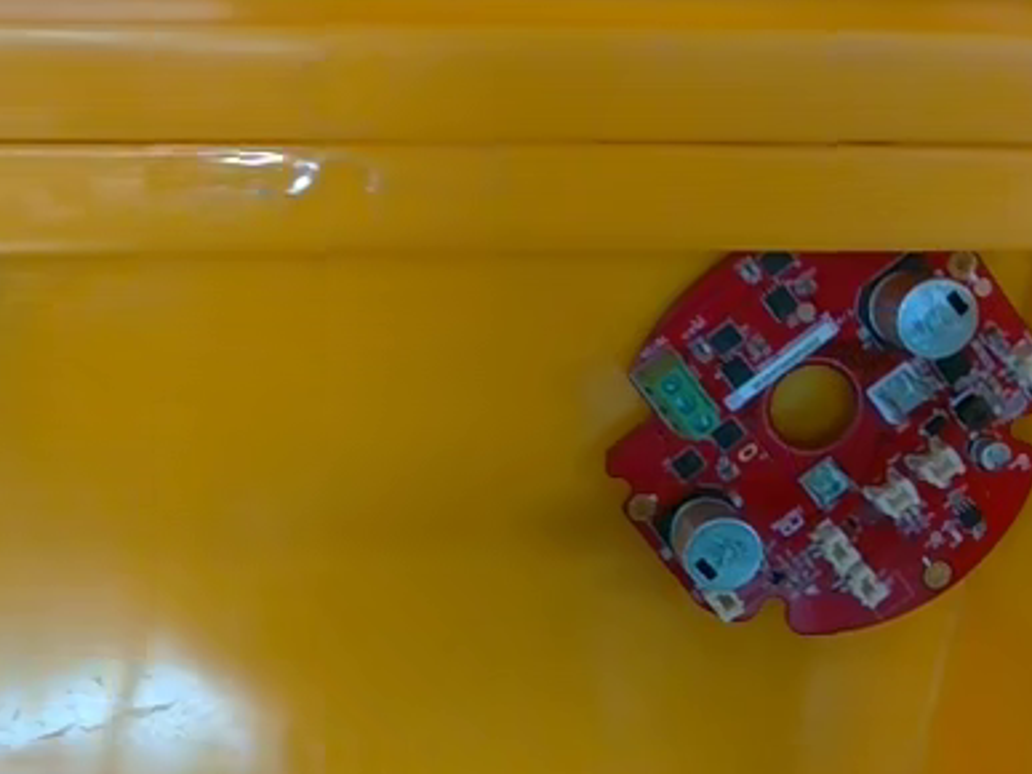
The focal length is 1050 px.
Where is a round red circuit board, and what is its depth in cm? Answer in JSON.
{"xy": [833, 441], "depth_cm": 22.9}
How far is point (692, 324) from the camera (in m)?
0.220
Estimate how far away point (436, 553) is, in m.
0.237
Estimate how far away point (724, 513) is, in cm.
21.6
